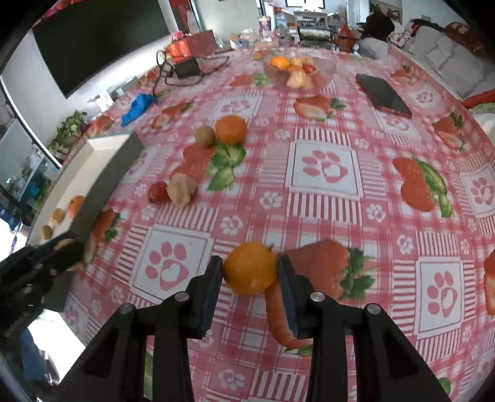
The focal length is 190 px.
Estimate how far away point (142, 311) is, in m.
0.068
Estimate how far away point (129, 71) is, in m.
1.478
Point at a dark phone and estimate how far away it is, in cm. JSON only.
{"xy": [384, 96], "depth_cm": 22.7}
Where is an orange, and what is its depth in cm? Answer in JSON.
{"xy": [250, 267], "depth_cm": 10.6}
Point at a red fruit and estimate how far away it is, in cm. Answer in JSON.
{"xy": [158, 192], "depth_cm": 17.5}
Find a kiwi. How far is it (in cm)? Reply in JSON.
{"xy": [205, 136], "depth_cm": 20.6}
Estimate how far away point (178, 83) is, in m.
0.404
